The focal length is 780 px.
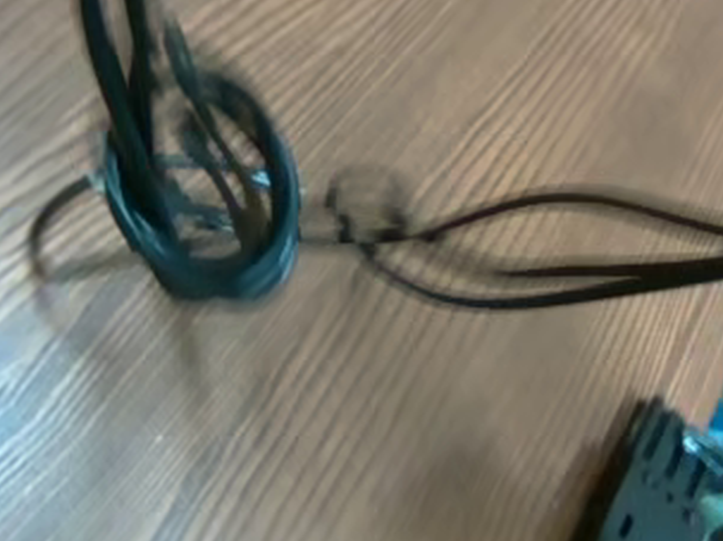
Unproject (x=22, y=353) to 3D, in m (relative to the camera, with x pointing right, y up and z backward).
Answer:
(-0.155, -0.039, -0.357)

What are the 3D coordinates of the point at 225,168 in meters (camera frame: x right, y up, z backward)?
(-0.074, 0.055, -0.432)

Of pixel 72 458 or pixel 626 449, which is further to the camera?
pixel 626 449

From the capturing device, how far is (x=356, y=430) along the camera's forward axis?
0.41m

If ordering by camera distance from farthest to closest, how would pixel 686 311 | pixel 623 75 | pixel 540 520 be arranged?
pixel 623 75, pixel 686 311, pixel 540 520

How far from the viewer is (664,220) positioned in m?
0.57

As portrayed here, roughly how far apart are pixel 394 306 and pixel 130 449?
16.8 centimetres

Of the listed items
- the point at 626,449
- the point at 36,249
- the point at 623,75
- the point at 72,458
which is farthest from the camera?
the point at 623,75

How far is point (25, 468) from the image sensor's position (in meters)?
0.34

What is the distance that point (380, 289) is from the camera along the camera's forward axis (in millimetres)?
450

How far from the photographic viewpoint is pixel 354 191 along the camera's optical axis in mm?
464

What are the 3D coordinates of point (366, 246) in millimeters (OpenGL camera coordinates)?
(3, 13, -455)

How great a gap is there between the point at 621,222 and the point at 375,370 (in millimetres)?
234

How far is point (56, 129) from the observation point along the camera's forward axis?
15.72 inches

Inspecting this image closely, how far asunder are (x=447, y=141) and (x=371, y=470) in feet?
0.72

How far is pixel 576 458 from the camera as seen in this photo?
0.47 m

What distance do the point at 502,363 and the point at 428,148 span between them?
14.3 cm

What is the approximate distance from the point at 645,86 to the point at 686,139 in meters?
0.05

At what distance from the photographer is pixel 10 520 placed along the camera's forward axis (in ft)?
1.09

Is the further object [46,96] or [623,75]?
[623,75]

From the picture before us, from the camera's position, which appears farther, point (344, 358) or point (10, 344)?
point (344, 358)

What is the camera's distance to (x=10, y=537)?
32.9 centimetres
